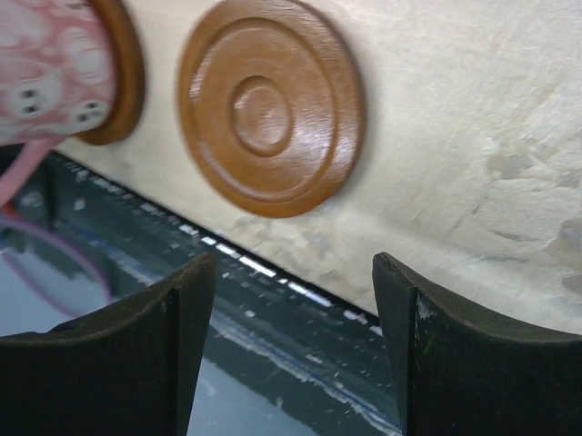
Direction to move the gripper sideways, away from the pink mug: right.
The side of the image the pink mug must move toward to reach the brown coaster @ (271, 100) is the right.
